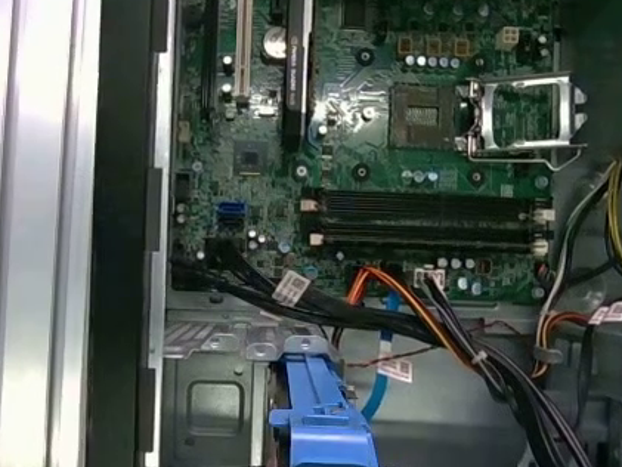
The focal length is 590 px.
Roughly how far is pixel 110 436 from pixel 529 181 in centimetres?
30.4

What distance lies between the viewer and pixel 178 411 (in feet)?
1.234

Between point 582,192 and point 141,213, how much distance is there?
310 mm

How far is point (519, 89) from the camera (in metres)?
0.395

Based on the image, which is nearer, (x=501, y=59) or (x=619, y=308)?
(x=619, y=308)

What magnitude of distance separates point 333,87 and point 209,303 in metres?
0.161

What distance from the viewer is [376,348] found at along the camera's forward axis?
1.096ft

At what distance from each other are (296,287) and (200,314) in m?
0.098

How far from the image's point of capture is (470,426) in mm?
397

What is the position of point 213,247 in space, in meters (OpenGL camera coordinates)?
(-0.057, -0.008, -0.339)

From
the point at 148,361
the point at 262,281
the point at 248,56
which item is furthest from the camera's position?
the point at 248,56

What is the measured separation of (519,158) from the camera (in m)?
0.389

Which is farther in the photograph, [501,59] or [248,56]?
[501,59]

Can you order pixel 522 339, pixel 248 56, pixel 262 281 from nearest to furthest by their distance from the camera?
1. pixel 262 281
2. pixel 248 56
3. pixel 522 339

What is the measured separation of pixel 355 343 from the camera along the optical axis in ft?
1.088

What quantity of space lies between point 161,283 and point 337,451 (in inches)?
4.67

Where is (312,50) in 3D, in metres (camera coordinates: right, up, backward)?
(0.000, 0.097, -0.318)

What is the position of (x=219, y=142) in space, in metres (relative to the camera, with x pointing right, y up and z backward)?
(-0.059, 0.058, -0.376)

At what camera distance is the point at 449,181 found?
0.389m

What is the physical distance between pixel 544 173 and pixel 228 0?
233mm

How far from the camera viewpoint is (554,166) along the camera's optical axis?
0.392 meters

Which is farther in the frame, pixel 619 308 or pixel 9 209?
pixel 9 209

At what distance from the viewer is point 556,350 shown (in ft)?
1.164
